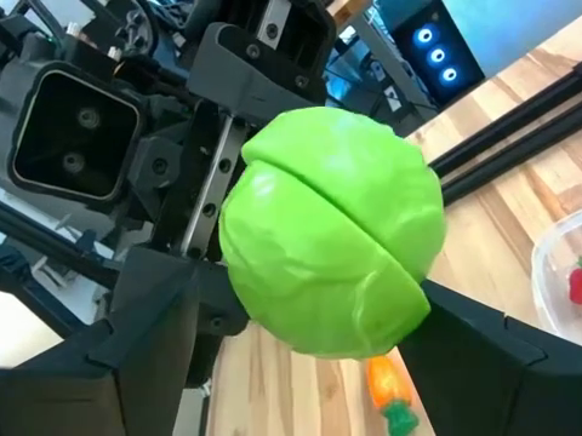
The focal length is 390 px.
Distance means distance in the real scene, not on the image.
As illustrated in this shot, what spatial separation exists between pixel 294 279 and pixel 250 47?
0.10 meters

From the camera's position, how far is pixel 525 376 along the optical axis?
0.07 m

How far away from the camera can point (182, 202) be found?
16.3cm

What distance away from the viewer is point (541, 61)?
1.899 ft

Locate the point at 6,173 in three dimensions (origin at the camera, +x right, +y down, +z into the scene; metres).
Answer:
(-0.106, -0.017, 0.139)

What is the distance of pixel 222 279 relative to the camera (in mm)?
161

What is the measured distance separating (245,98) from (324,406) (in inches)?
18.19

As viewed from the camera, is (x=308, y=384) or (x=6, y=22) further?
(x=308, y=384)

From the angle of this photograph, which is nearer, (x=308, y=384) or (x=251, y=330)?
(x=308, y=384)

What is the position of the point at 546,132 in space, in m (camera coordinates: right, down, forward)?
(0.303, -0.102, 0.486)

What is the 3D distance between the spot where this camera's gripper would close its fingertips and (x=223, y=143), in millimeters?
78

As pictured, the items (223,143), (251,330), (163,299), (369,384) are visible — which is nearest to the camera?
(163,299)

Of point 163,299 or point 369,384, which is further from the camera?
point 369,384

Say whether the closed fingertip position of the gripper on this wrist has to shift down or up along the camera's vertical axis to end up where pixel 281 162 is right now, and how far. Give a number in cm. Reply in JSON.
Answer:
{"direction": "up", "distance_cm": 3.1}

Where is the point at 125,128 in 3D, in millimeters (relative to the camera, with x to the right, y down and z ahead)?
(-70, -37, 162)

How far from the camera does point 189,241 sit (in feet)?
0.53

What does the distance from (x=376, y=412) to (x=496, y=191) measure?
0.30 meters

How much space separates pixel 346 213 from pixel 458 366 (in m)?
0.04

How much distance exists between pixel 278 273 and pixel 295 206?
1.4 centimetres

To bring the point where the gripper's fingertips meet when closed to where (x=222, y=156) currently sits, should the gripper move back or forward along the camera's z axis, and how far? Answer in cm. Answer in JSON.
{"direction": "forward", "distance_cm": 5.2}

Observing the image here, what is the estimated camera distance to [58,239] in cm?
57.6

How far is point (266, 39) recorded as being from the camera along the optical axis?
6.23 inches

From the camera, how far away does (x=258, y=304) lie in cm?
8.8

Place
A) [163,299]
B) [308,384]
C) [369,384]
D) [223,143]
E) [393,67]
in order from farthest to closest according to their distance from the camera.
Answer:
[393,67]
[308,384]
[369,384]
[223,143]
[163,299]

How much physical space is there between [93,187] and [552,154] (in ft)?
1.67

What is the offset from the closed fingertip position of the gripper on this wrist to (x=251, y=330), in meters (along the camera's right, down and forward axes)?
(-0.074, 0.179, 0.584)

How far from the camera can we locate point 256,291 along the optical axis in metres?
0.09
